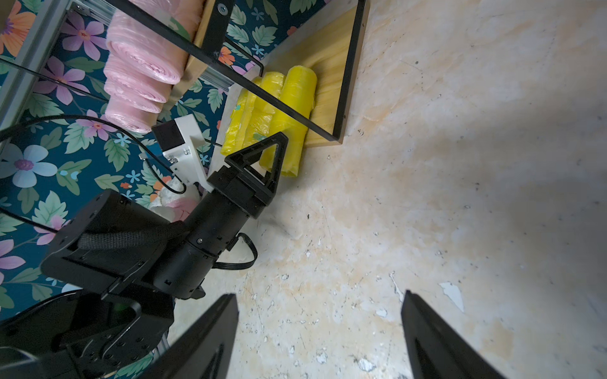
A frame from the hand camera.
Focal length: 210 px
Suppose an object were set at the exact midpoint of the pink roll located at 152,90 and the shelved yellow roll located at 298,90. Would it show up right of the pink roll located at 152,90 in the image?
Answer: yes
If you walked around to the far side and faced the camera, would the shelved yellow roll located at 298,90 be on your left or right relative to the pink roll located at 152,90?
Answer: left
